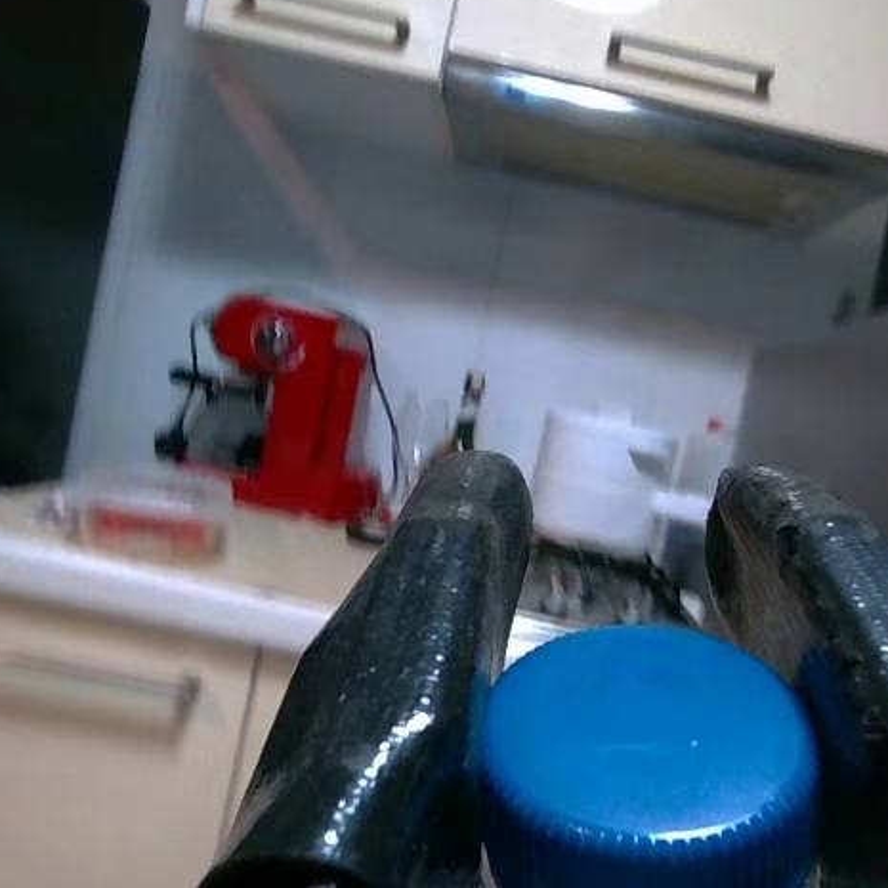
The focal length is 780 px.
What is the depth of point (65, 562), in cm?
69.8
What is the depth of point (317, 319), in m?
1.030
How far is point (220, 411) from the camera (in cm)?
107.3
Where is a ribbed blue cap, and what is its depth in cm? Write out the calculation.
Pixel: (646, 755)
Edge pixels: (484, 757), (814, 757)
Size in the image = 814 − 484 = 330 px
Actual size ≈ 2.6 cm
Depth = focal length × actual size ÷ size in the image = 780 × 2.6 ÷ 330 = 6.1 cm
